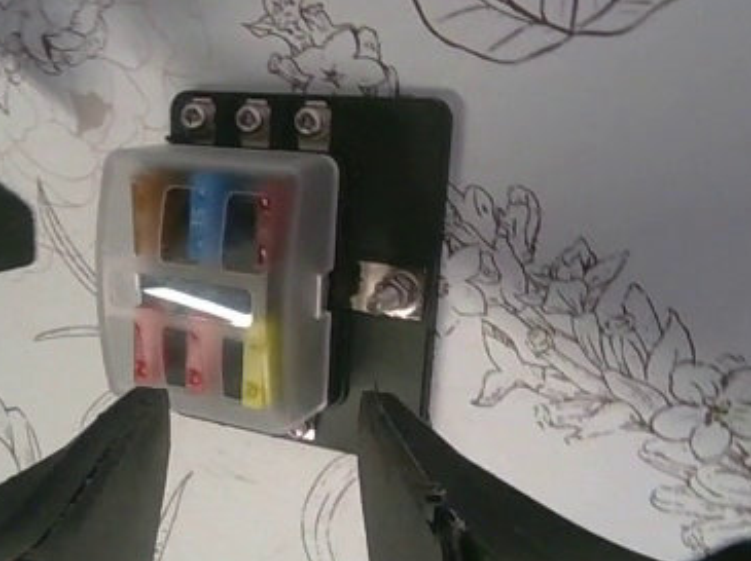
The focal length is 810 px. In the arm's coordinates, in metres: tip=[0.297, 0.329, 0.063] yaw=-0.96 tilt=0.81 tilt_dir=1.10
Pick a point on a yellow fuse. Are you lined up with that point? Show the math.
Yellow fuse: pixel (260, 346)
Spot straight below the gripper: (320, 364)
Gap right in the picture ≈ -0.010 m
Gap up in the picture ≈ 0.005 m
Picture right, in the arm's axes = (cos(yaw), sin(yaw)) = (cos(-0.96), sin(-0.96)) = (0.574, -0.819)
Picture up, in the arm's axes = (-sin(yaw), cos(yaw)) = (0.819, 0.574)
Move = gap right · picture right + gap up · picture up = -0.010 · (0.574, -0.819) + 0.005 · (0.819, 0.574) = (-0.002, 0.011) m
Target = tip + move = (0.297, 0.329) + (-0.002, 0.011) = (0.295, 0.340) m
Length of the move = √((-0.002)² + 0.011²) = 0.011 m
Lined up (within 0.02 m)? 0.011 < 0.02, so yes
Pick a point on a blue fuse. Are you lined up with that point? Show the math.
Blue fuse: pixel (210, 188)
Spot straight below the gripper: (320, 364)
Gap right in the picture ≈ -0.022 m
Gap up in the picture ≈ 0.039 m
Picture right, in the arm's axes = (cos(yaw), sin(yaw)) = (cos(-0.96), sin(-0.96)) = (0.574, -0.819)
Picture up, in the arm's axes = (-sin(yaw), cos(yaw)) = (0.819, 0.574)
Move = gap right · picture right + gap up · picture up = -0.022 · (0.574, -0.819) + 0.039 · (0.819, 0.574) = (0.019, 0.040) m
Target = tip + move = (0.297, 0.329) + (0.019, 0.040) = (0.316, 0.369) m
Length of the move = √(0.019² + 0.040²) = 0.044 m
Lined up (within 0.02 m)? 0.044 ≥ 0.02, so no
